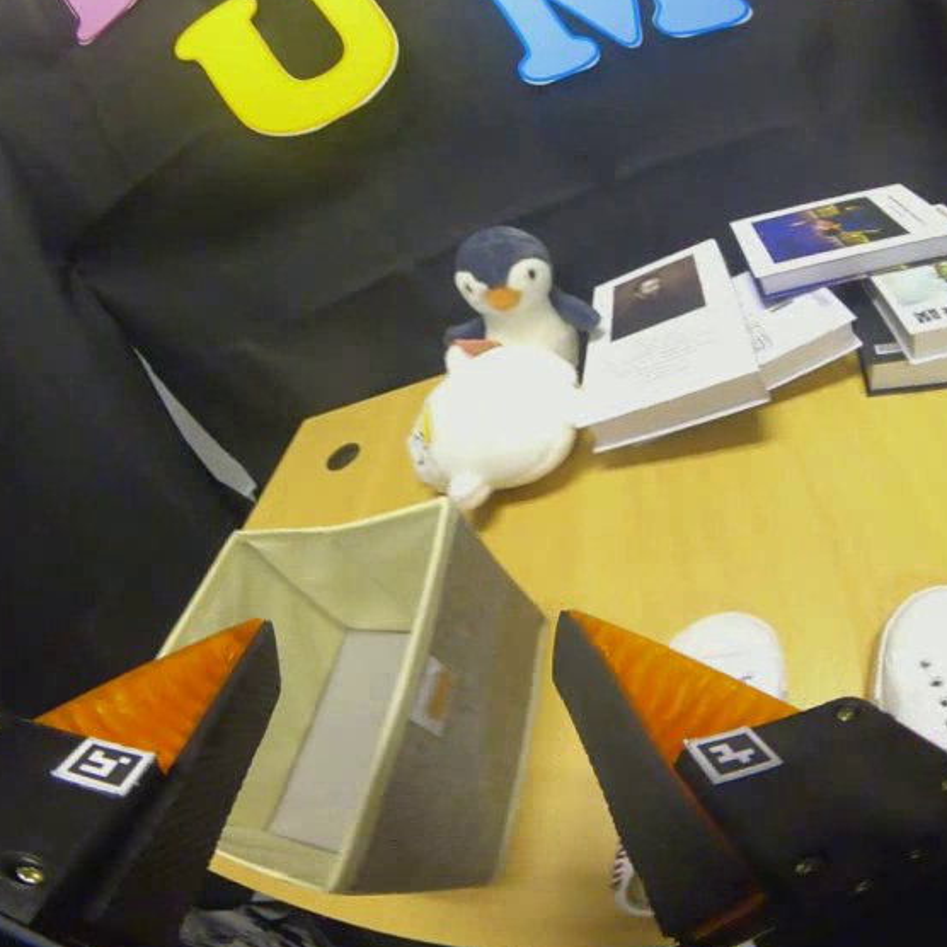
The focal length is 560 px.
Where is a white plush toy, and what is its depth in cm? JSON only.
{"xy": [499, 414], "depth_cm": 48.8}
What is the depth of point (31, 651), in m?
0.692
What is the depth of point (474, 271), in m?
0.550
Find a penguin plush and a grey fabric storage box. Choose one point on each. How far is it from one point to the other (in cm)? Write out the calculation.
Penguin plush: at (537, 315), depth ≈ 56.1 cm
Grey fabric storage box: at (377, 797), depth ≈ 17.3 cm
Difference in the image plane ≈ 32.4 cm
Depth difference = 56.1 - 17.3 = 38.8 cm
Distance = √(difference in the image plane² + depth difference²) = √(32.4² + 38.8²) = 50.5 cm
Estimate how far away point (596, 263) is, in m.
0.749
